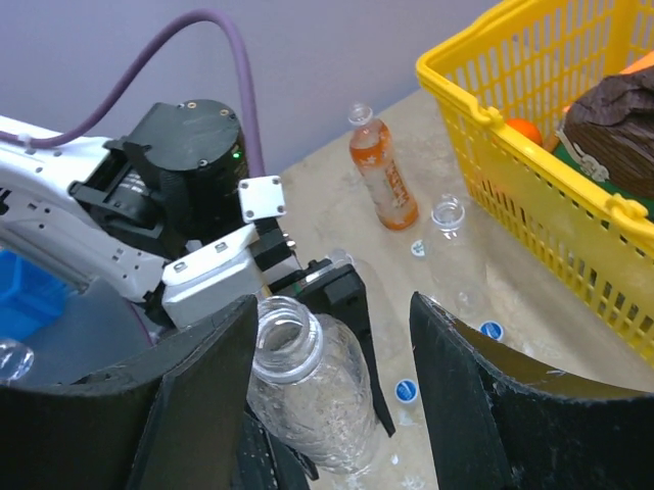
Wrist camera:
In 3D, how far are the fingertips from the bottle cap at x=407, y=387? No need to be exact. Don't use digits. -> three hundred eighty-six millimetres
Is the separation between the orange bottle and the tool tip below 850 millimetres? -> yes
